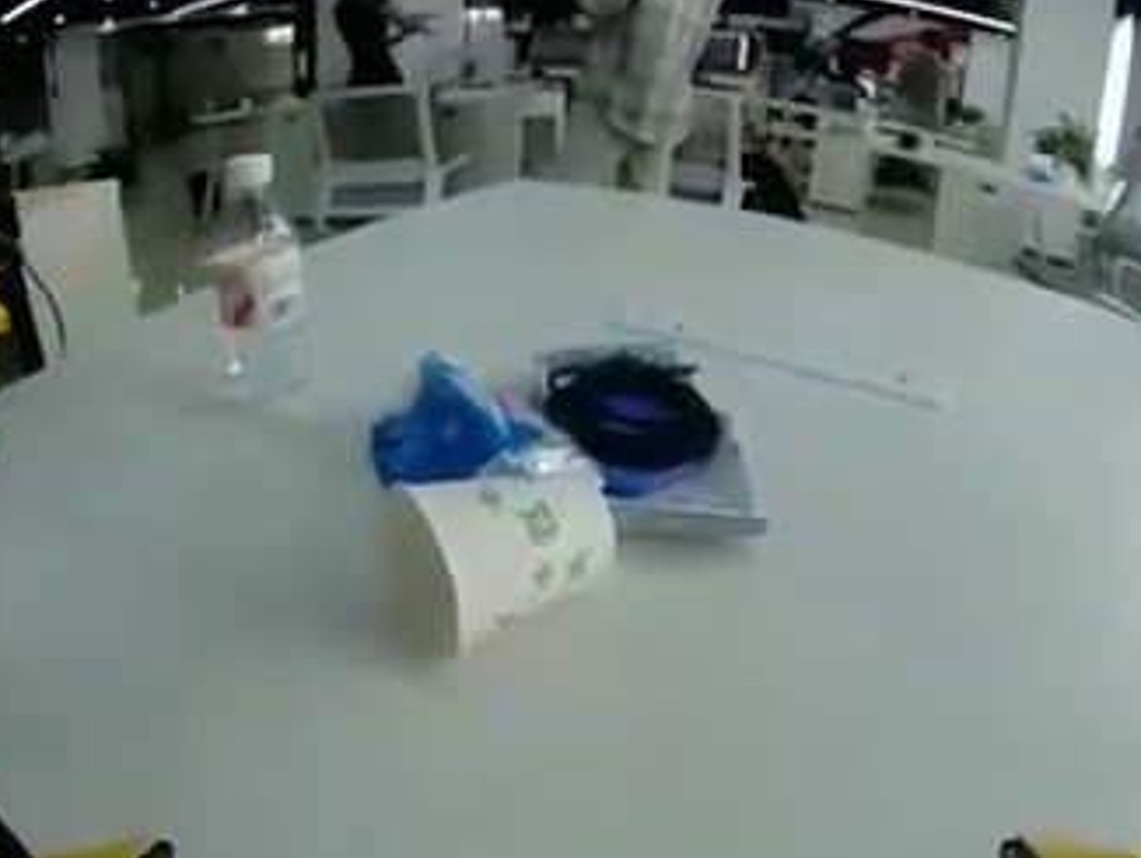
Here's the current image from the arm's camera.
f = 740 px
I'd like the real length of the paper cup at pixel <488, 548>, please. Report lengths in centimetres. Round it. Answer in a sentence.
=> End to end, the paper cup at pixel <488, 548> spans about 9 cm.
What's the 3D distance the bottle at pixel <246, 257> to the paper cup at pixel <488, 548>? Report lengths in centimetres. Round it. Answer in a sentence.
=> The distance from the bottle at pixel <246, 257> to the paper cup at pixel <488, 548> is 28 cm.
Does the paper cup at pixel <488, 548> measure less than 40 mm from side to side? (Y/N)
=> N
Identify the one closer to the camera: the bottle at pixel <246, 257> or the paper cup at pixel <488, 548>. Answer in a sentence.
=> Of the bottle at pixel <246, 257> and the paper cup at pixel <488, 548>, the lower depth value goes to the paper cup.
